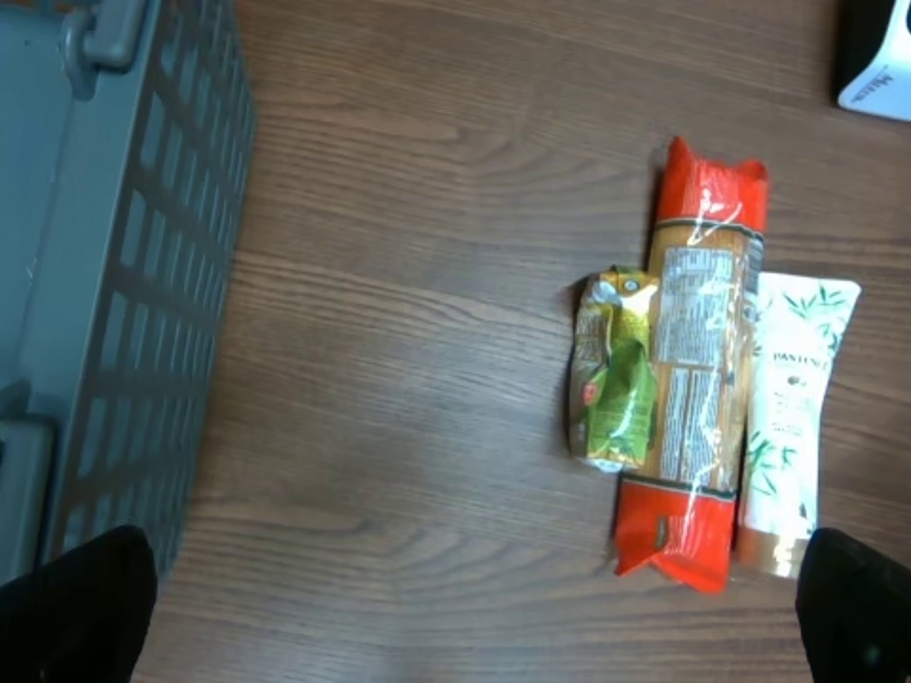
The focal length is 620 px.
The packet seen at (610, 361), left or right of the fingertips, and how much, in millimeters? right 91 millimeters
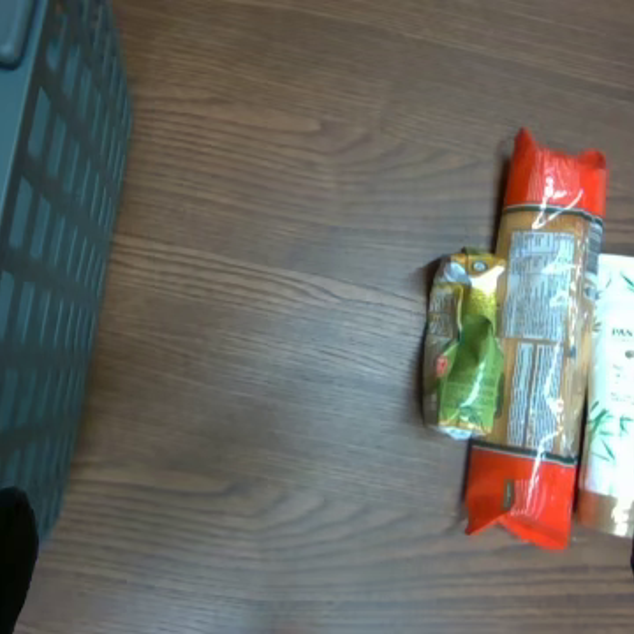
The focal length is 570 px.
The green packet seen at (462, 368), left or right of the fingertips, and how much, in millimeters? right 92 millimeters
